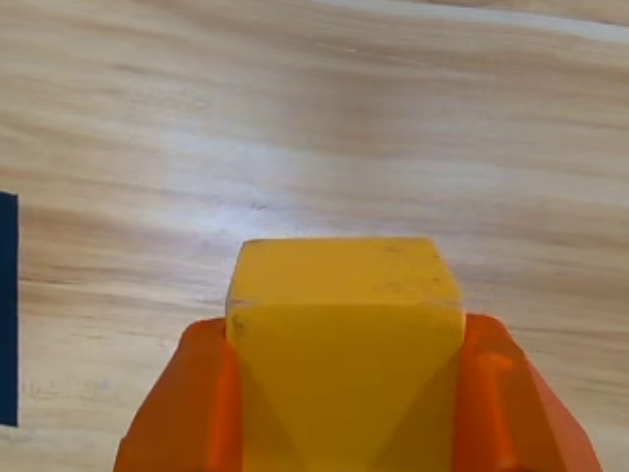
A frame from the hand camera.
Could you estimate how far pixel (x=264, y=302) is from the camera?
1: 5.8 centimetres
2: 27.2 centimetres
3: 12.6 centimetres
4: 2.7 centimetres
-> 3
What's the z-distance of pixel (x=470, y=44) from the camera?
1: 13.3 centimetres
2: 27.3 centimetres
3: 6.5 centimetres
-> 2
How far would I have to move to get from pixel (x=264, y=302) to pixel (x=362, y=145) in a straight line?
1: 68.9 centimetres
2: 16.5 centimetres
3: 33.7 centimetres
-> 2
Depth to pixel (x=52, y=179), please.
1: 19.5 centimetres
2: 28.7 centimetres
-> 2
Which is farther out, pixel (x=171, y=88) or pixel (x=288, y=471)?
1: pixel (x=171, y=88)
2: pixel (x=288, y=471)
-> 1
